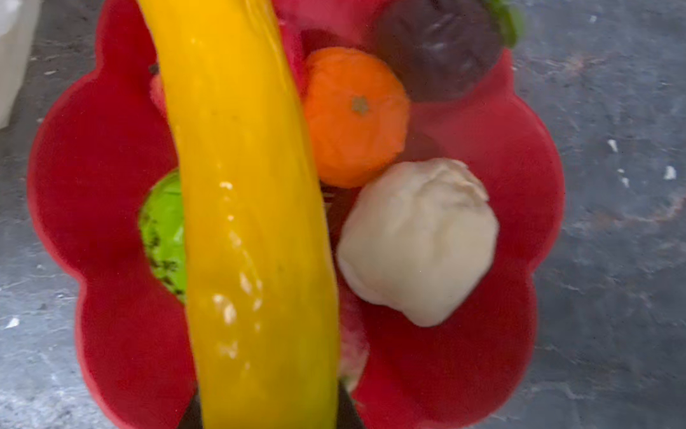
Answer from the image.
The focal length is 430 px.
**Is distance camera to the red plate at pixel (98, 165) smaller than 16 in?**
Yep.

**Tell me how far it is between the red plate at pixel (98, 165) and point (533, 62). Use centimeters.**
~28.6 cm.

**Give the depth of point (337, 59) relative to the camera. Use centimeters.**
~20.5 cm.

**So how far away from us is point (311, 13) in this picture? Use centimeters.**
~23.8 cm.

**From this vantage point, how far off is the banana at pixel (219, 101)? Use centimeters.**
~6.7 cm.

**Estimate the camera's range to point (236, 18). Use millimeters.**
~69 mm.

